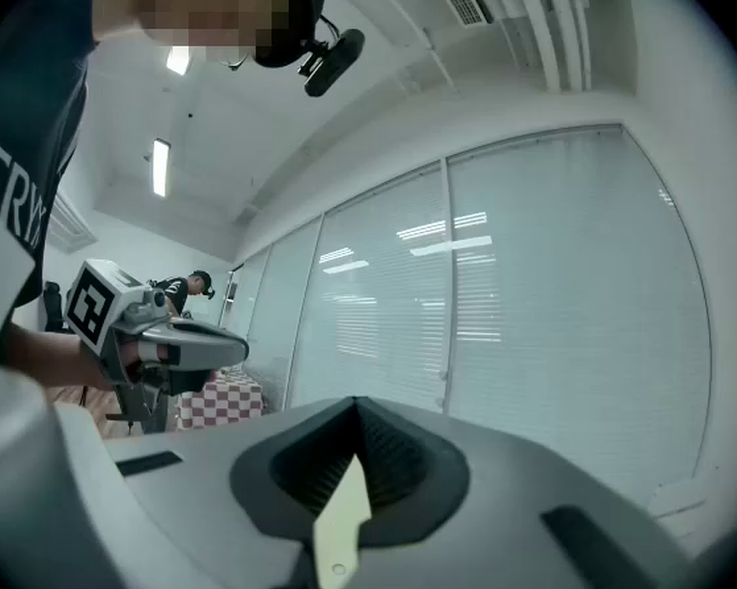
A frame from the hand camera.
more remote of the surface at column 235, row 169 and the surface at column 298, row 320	the surface at column 235, row 169
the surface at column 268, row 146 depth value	5.9 feet
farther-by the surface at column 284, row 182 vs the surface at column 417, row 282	4.8 feet
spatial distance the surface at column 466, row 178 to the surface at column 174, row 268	12.8 feet
